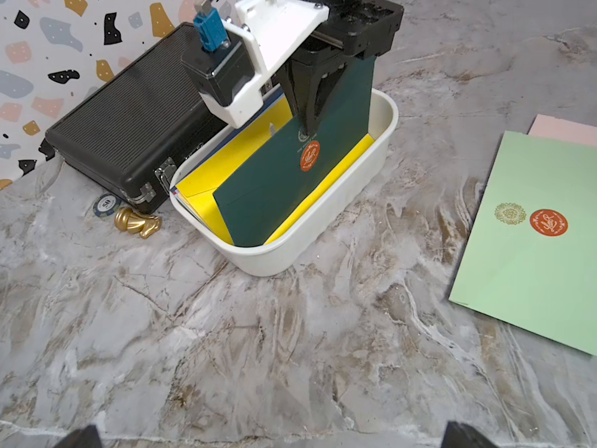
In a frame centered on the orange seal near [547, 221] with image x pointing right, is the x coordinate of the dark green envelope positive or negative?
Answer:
Negative.
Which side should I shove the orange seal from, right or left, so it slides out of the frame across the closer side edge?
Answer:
Left.
